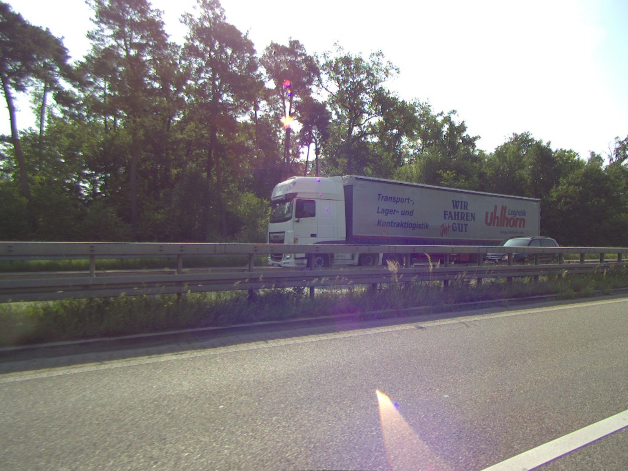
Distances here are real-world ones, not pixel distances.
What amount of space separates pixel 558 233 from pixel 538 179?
11452 millimetres

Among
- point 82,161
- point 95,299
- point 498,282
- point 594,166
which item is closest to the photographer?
point 95,299

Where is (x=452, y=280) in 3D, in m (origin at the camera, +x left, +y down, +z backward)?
(-3.64, 1.13, -9.95)

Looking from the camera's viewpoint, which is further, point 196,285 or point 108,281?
point 196,285

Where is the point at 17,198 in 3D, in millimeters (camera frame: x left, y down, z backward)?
(23937, -2915, -32827)

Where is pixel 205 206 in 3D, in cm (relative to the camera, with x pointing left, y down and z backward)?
(932, -240, -3400)

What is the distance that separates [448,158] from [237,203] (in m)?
38.7

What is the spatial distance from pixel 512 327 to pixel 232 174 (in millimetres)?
36622

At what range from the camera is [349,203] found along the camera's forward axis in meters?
16.5

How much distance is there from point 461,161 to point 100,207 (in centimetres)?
4322

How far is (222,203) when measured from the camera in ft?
117

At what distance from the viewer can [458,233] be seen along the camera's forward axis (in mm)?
19407

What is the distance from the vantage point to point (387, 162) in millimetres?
40598

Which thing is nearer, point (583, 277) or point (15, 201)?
point (583, 277)

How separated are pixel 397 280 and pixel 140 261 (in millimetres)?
13418

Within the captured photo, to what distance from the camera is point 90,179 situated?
156ft

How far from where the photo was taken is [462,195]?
19583 mm

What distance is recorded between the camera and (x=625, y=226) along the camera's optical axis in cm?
6169

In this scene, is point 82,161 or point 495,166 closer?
point 82,161

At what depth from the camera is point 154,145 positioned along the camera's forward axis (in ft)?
159

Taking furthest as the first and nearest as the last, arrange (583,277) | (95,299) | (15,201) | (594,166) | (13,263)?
(594,166) → (15,201) → (13,263) → (583,277) → (95,299)

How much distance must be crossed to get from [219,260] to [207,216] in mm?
14651

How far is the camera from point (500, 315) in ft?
24.2
